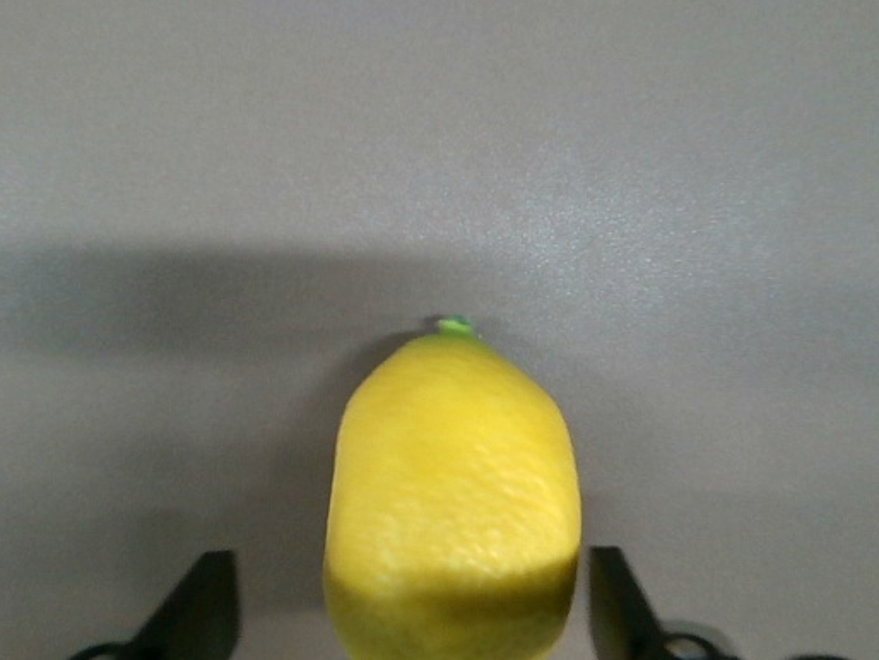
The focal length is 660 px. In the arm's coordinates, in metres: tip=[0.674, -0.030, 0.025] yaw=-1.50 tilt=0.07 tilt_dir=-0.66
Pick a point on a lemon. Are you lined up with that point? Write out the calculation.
Lemon: at (454, 508)
Where the gripper would land: (413, 563)
Error right in the image: about 0.008 m
Error up in the image: about 0.026 m
Image right, in the arm's axes = (cos(yaw), sin(yaw)) = (cos(-1.50), sin(-1.50)) = (0.071, -0.997)
Image up, in the arm's axes = (-sin(yaw), cos(yaw)) = (0.997, 0.071)
Move = error right * image right + error up * image up = 0.008 * (0.071, -0.997) + 0.026 * (0.997, 0.071) = (0.026, -0.006) m
Target = tip + move = (0.674, -0.030) + (0.026, -0.006) = (0.700, -0.036) m
Distance to move = sqrt(0.026^2 + (-0.006)^2) = 0.027 m
Lined up (within 0.02 m)? 0.027 >= 0.02, so no
